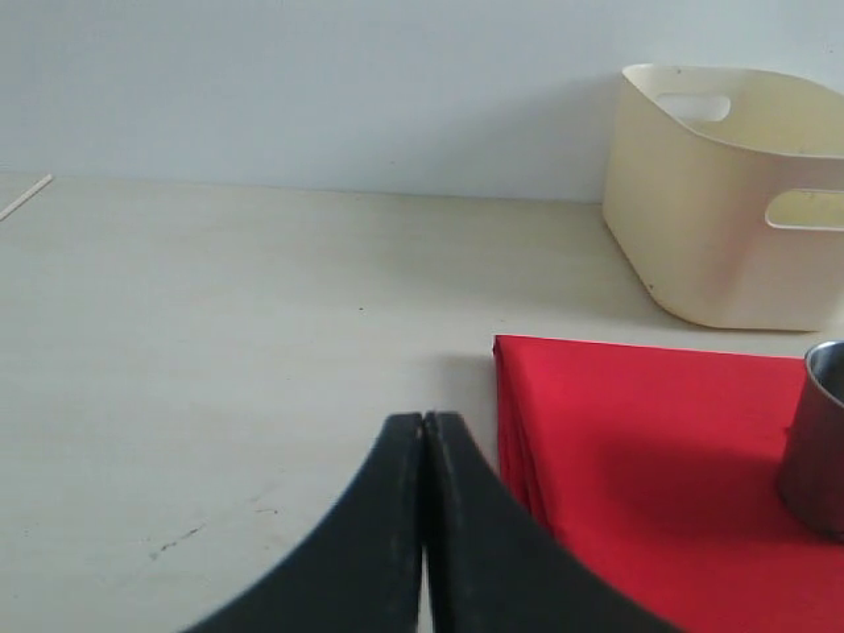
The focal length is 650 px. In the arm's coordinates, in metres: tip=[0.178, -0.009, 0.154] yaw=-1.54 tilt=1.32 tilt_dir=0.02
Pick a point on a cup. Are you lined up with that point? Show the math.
Cup: at (810, 478)
Going straight down, the gripper lands: below the image
Offset right in the image ≈ 0.188 m
Offset up in the image ≈ 0.118 m
Image right, in the arm's axes = (cos(yaw), sin(yaw)) = (cos(-1.54), sin(-1.54)) = (0.031, -1.000)
Image up, in the arm's axes = (-sin(yaw), cos(yaw)) = (1.000, 0.031)
Move = offset right × image right + offset up × image up = 0.188 × (0.031, -1.000) + 0.118 × (1.000, 0.031) = (0.124, -0.184) m
Goal = tip + move = (0.178, -0.009) + (0.124, -0.184) = (0.302, -0.193) m
Length of the move = √(0.124² + (-0.184)²) = 0.222 m
Lined up (within 0.02 m)? 0.222 ≥ 0.02, so no
